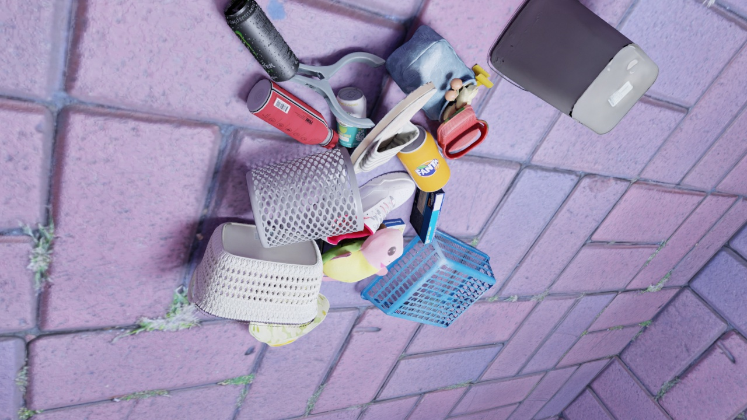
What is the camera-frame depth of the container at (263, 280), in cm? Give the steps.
Edges: (193, 273), (322, 273)
Real span across the view ≈ 24.9 cm
Span in the image = 322 − 193 = 129 px
Focal length ≈ 540 px
Depth = focal length × real span / span in the image = 540 × 24.9 / 129 = 104.2 cm
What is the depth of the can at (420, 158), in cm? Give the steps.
Edges: (417, 126), (435, 191)
Real span across the view ≈ 13.8 cm
Span in the image = √((435 − 417)² + (191 − 126)²) = 67 px
Depth = focal length × real span / span in the image = 540 × 13.8 / 67 = 111.2 cm
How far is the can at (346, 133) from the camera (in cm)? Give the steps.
Edges: (351, 86), (352, 148)
Real span across the view ≈ 11.1 cm
Span in the image = √((352 − 351)² + (148 − 86)²) = 62 px
Depth = focal length × real span / span in the image = 540 × 11.1 / 62 = 96.7 cm
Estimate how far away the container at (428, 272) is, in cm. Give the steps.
Edges: (396, 317), (470, 245)
Real span across the view ≈ 27.2 cm
Span in the image = √((470 − 396)² + (317 − 245)²) = 103 px
Depth = focal length × real span / span in the image = 540 × 27.2 / 103 = 142.6 cm
